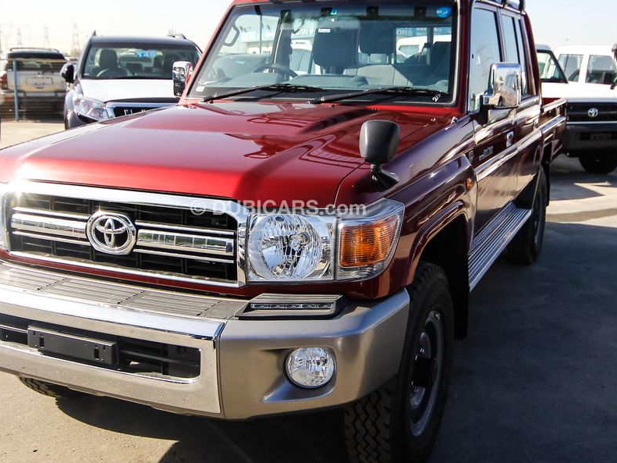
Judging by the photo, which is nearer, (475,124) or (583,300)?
(475,124)

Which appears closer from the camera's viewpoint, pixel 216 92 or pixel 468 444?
pixel 468 444

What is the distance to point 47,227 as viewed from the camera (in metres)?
2.69

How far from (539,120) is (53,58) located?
16125mm

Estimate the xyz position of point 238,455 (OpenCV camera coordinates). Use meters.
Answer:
(-0.30, 0.94, 3.10)

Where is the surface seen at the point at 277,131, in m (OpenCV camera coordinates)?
(-0.13, -0.41, 3.00)

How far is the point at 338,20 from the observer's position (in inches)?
154

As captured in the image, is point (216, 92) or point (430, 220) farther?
point (216, 92)

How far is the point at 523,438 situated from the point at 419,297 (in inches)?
42.7

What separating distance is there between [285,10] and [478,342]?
223cm

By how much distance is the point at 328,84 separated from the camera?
12.5 feet

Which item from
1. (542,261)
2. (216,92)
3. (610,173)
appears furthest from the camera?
(610,173)

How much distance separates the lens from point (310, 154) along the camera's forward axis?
105 inches

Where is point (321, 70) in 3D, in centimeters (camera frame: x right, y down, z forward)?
(7, -86, 389)

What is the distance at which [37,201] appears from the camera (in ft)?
8.94

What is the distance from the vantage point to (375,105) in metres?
3.60

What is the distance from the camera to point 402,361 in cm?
258

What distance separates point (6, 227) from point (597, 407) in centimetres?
283

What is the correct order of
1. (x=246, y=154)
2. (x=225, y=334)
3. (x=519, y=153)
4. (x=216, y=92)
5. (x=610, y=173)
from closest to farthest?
(x=225, y=334) → (x=246, y=154) → (x=216, y=92) → (x=519, y=153) → (x=610, y=173)

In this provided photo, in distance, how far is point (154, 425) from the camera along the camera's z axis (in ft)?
11.0

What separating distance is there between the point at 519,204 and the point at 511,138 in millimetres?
1246

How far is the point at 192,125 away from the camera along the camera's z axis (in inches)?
126

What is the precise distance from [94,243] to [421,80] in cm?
189
